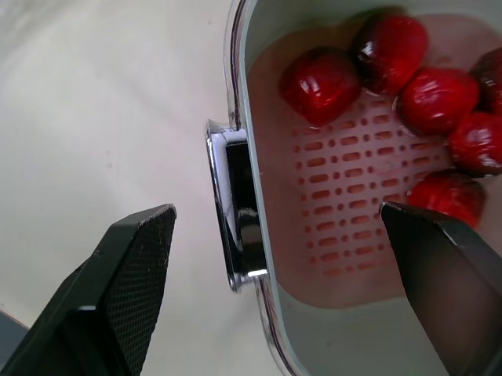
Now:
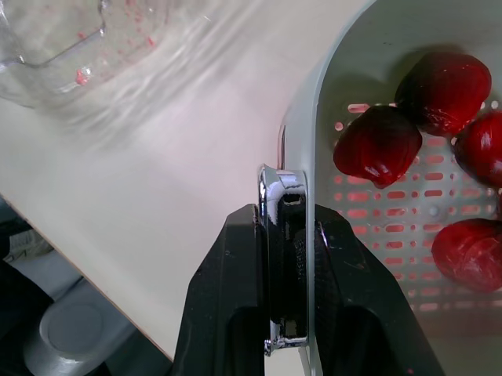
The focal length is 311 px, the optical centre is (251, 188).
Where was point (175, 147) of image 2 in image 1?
[73, 82]
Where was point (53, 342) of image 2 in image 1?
out of view
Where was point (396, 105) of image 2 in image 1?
moved
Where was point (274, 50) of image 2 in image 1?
out of view
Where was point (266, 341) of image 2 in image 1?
on the gripper
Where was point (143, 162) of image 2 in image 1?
[22, 108]
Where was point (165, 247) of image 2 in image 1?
[76, 236]
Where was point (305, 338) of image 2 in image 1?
on the gripper
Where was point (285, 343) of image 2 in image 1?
on the gripper
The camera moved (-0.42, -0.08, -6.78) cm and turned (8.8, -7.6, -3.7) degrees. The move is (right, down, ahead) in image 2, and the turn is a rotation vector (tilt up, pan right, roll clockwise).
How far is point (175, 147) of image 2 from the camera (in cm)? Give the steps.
In image 1: (73, 82)
Lens distortion: small
Without the rotation = (73, 82) rotated by (-8.8, 7.6, 3.7) degrees = (135, 129)
Parallax in x = 135 - 175 = -40 px
Pixels from centre = 135 - 251 = -116 px
Depth = (focal length * move right - pixels from centre * move ahead) / parallax = (311 * (-0.42) - (-116) * (-6.78)) / (-40) = (-130.62 - 786.48) / (-40) = -917.1 / (-40) = 22.9 cm
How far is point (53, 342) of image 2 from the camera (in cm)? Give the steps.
In image 1: out of view, so can't triangulate
Depth by eye ~ 33.9 cm
